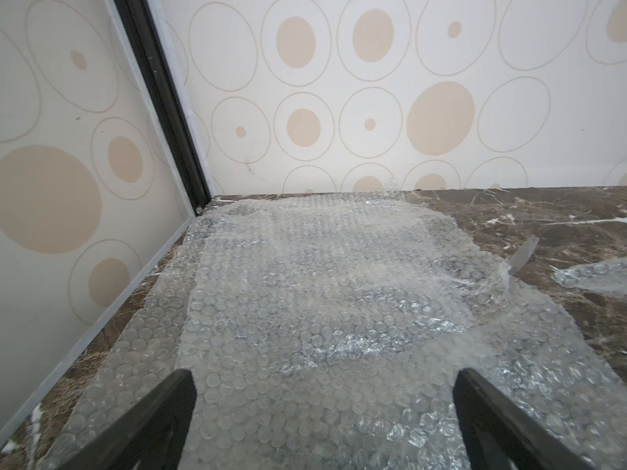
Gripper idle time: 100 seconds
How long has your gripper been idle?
100 seconds.
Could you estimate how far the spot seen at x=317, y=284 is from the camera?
0.286 m
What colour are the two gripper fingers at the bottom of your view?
Black or dark grey.
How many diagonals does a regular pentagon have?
A regular pentagon has five diagonals.
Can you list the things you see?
I can see bubble wrap, a dark brown marbled surface, pale panels patterned with circles, a dark vertical strip where the panels meet, and two gripper fingers.
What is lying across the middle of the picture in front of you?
It is clear bubble wrap spread over the surface.
